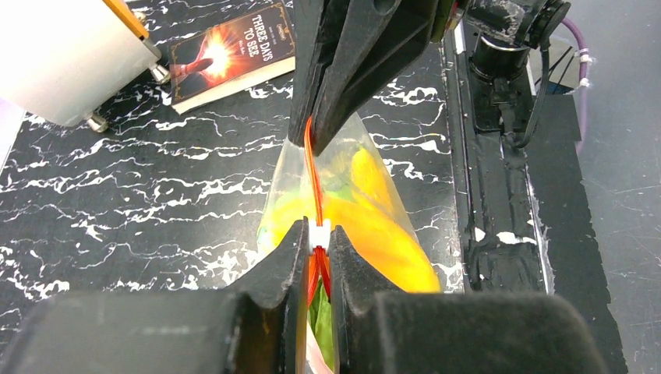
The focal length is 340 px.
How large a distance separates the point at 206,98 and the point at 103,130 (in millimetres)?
179

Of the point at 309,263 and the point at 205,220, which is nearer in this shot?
the point at 309,263

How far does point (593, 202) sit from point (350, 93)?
1.145 ft

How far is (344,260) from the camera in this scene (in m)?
0.100

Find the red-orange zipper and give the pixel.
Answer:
[313, 174]

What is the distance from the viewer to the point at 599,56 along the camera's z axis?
414 millimetres

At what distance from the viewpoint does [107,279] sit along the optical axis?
1.428ft

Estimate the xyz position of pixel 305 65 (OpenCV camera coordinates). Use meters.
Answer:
(-0.008, -0.052, 0.141)

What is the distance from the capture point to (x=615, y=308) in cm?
31.9

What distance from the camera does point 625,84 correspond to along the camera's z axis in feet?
1.298

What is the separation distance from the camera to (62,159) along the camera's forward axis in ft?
1.729

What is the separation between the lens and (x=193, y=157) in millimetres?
478

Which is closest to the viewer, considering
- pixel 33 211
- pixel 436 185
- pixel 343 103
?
pixel 343 103

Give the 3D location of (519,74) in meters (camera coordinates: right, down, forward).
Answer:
(0.243, -0.144, 0.416)

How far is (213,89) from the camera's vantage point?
1.625 ft

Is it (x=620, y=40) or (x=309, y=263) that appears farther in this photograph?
(x=620, y=40)

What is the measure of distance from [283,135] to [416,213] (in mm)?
205

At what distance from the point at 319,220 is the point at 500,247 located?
290 millimetres
